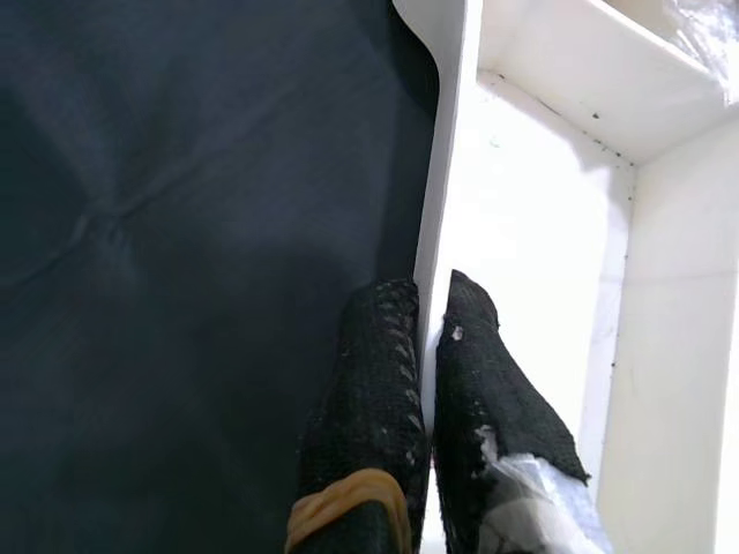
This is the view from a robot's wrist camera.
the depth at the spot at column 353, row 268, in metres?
0.14 metres
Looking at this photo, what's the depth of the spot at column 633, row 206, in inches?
7 inches
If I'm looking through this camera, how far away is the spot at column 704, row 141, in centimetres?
16 centimetres
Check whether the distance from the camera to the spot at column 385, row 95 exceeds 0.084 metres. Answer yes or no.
yes
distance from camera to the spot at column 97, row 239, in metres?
0.13 metres
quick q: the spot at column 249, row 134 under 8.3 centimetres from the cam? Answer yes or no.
no
